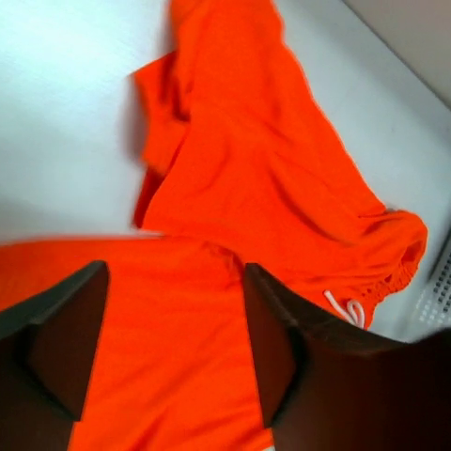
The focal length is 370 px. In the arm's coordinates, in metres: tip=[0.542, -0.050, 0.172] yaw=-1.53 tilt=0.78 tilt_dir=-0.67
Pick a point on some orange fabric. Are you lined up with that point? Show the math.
Orange fabric: at (254, 180)
Spot straight below the gripper: (71, 196)
Offset right in the picture: about 0.167 m
Offset up in the picture: about -0.005 m (measured parallel to the ground, though from here the point appears above the landing spot)
Picture right, in the arm's axes = (cos(yaw), sin(yaw)) = (cos(-1.53), sin(-1.53)) = (0.041, -0.999)
Picture up, in the arm's axes = (-sin(yaw), cos(yaw)) = (0.999, 0.041)
Move = offset right * picture right + offset up * picture up = 0.167 * (0.041, -0.999) + (-0.005) * (0.999, 0.041) = (0.002, -0.167) m
Goal = tip + move = (0.542, -0.050) + (0.002, -0.167) = (0.544, -0.217) m
Length of the move = sqrt(0.002^2 + (-0.167)^2) = 0.167 m
Lined up (within 0.02 m)? 0.167 >= 0.02, so no
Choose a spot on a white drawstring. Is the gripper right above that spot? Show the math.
White drawstring: at (360, 314)
Spot straight below the gripper: (71, 196)
Offset right in the picture: about 0.361 m
Offset up in the picture: about -0.207 m
Picture right, in the arm's axes = (cos(yaw), sin(yaw)) = (cos(-1.53), sin(-1.53)) = (0.041, -0.999)
Picture up, in the arm's axes = (-sin(yaw), cos(yaw)) = (0.999, 0.041)
Move = offset right * picture right + offset up * picture up = 0.361 * (0.041, -0.999) + (-0.207) * (0.999, 0.041) = (-0.192, -0.369) m
Goal = tip + move = (0.542, -0.050) + (-0.192, -0.369) = (0.350, -0.419) m
Length of the move = sqrt((-0.192)^2 + (-0.369)^2) = 0.416 m
Lined up (within 0.02 m)? 0.416 >= 0.02, so no
